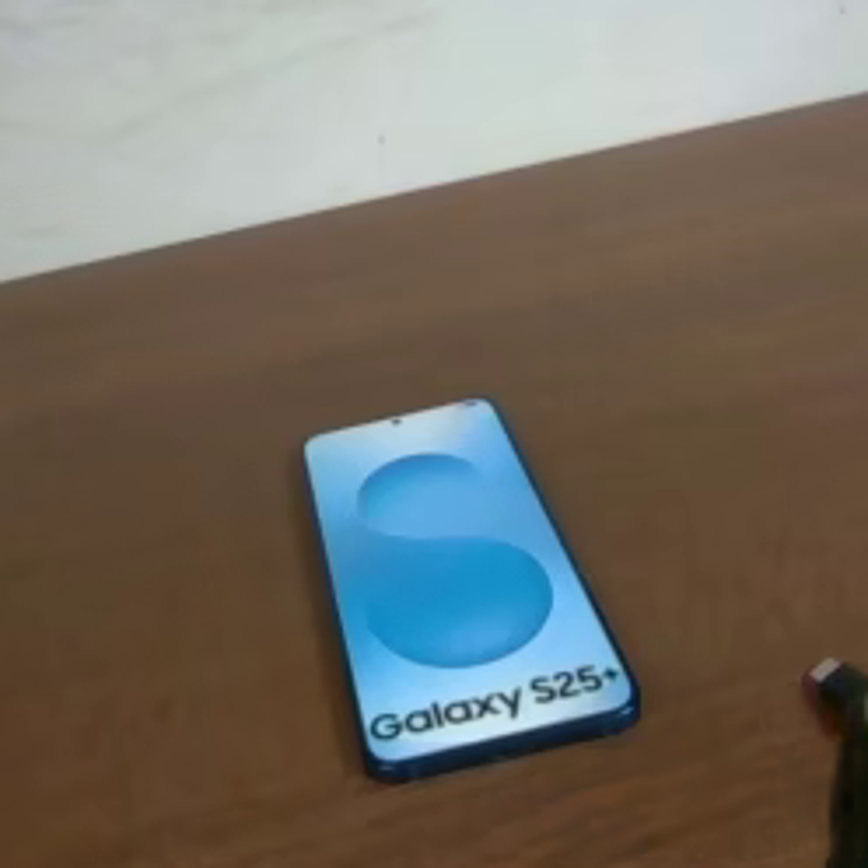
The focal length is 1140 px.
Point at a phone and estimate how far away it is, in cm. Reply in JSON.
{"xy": [488, 666], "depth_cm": 31.5}
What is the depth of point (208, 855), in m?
0.29
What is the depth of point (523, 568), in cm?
34.8
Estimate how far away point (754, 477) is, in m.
0.38
